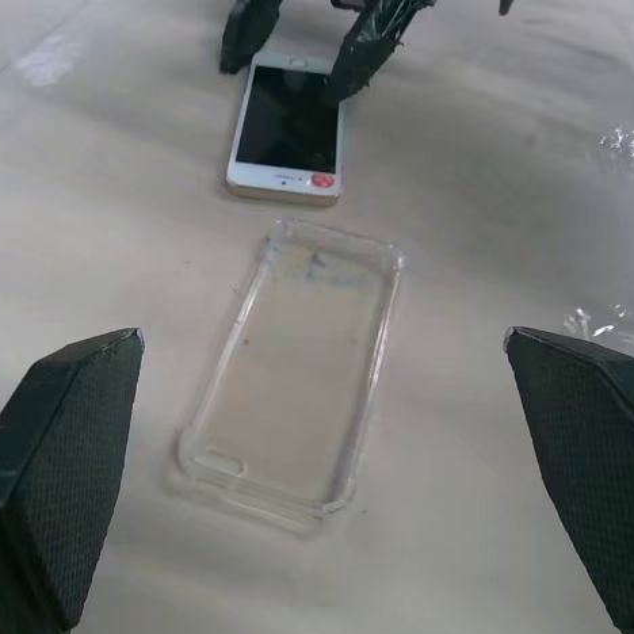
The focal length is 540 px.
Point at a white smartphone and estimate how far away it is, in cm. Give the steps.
Position in the image: (286, 152)
Edges: (237, 122), (341, 134)
Apparent span = √((341 - 237)² + (134 - 122)²) = 105 px
Physical span ≈ 5.1 cm
Distance = focal length · physical span / apparent span = 540 · 5.1 / 105 = 26.2 cm
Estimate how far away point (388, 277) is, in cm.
21.7
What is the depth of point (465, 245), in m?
0.231
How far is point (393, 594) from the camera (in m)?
0.148
